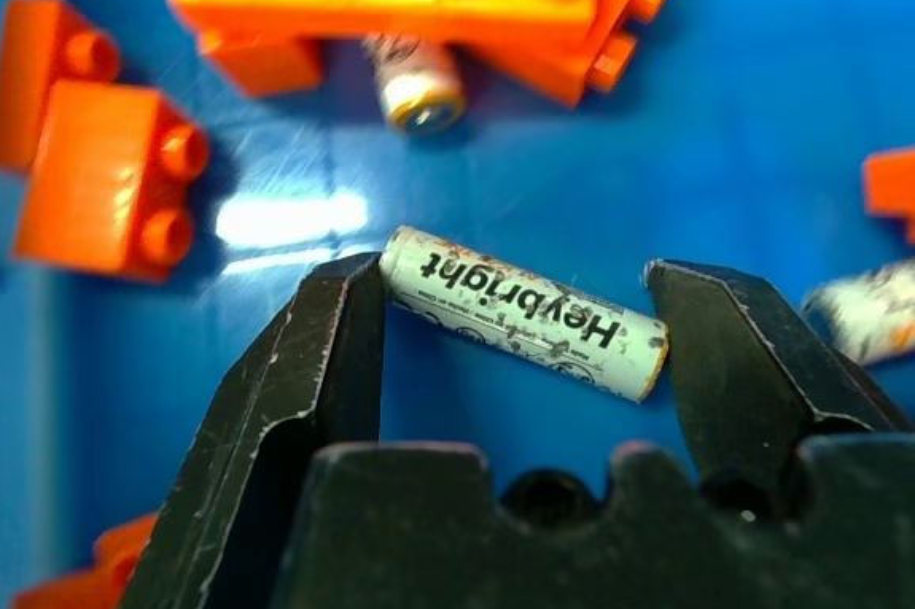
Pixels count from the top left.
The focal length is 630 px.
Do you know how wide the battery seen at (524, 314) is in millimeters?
14 mm.
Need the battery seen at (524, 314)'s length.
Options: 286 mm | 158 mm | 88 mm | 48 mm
48 mm
